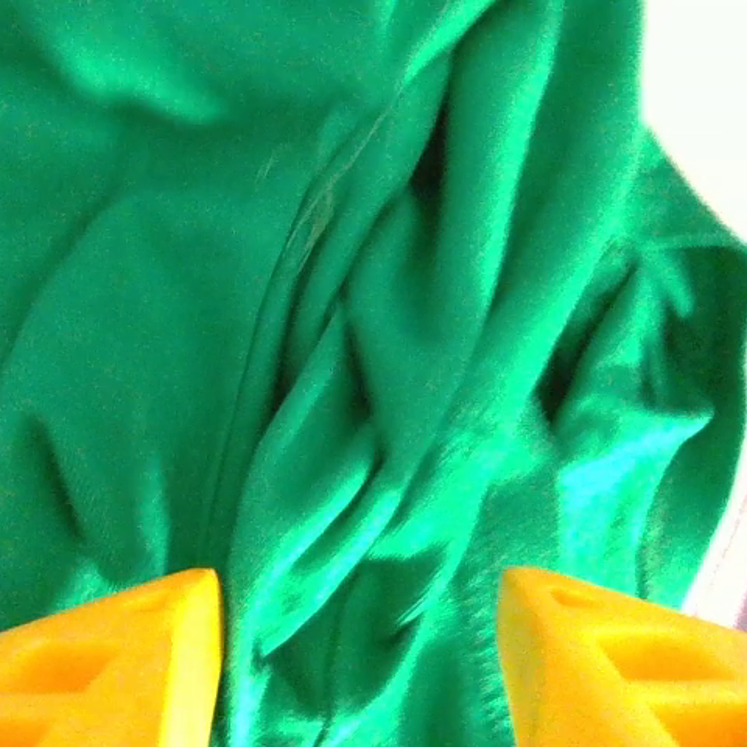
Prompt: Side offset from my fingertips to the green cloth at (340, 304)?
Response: Left by 4 millimeters

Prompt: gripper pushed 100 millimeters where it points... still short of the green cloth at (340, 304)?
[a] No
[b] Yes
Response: [a]

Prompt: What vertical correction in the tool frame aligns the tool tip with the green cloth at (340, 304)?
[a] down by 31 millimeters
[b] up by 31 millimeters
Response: [b]

